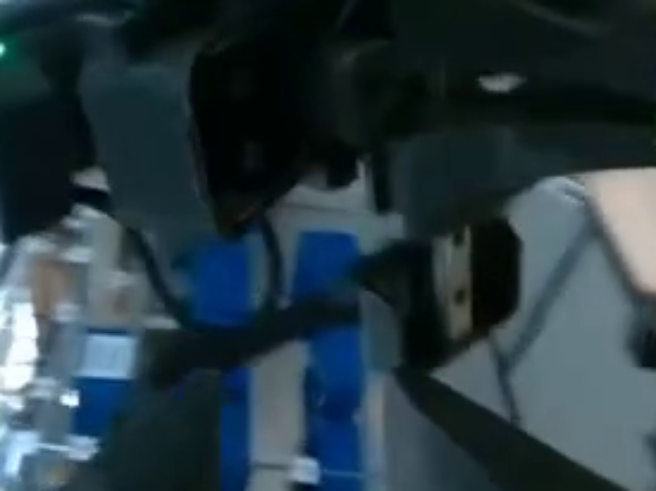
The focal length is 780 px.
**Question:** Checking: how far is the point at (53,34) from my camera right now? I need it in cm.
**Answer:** 20.2 centimetres.

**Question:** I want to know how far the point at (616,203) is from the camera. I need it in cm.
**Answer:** 64.3 centimetres, roughly.

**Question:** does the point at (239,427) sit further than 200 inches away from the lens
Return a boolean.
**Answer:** false

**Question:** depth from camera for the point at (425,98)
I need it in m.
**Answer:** Around 0.184 metres.

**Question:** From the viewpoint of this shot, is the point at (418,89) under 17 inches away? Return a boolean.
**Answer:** true

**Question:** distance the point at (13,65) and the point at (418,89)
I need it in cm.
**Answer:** 10.6 centimetres or so.

